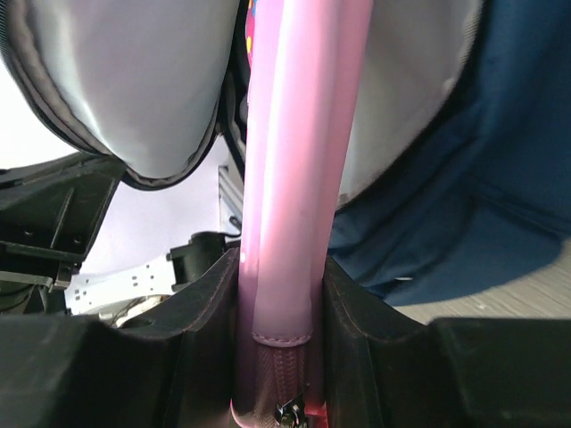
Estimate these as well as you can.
which one closer to camera, point (80,78) or point (532,178)? Tell me briefly. -> Of point (80,78) and point (532,178), the shallower in depth is point (532,178).
What depth would a depth sensor at the camera report for point (465,102) in cm? Tell me briefly. -> Point (465,102) lies at roughly 12.5 cm from the camera.
Could you estimate how far point (100,123) is from the camera in cm? Tell me briefly. -> Relative to the camera, point (100,123) sits at a depth of 19.3 cm.
What's the depth to point (488,74) in cm? Tell me briefly. -> The estimated depth of point (488,74) from the camera is 11.4 cm.
